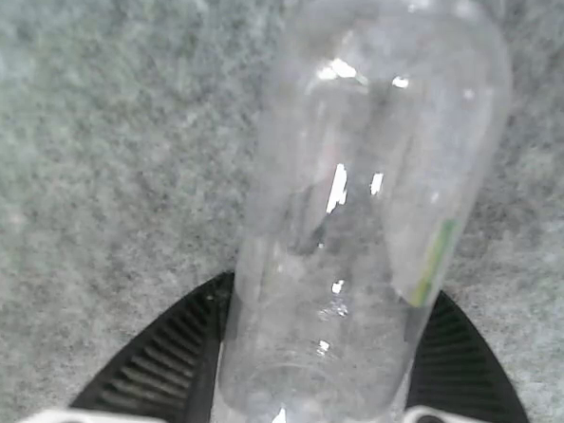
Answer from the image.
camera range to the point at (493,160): 10 centimetres
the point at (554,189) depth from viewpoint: 11 centimetres
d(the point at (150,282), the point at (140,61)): 6 centimetres
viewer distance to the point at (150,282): 12 centimetres
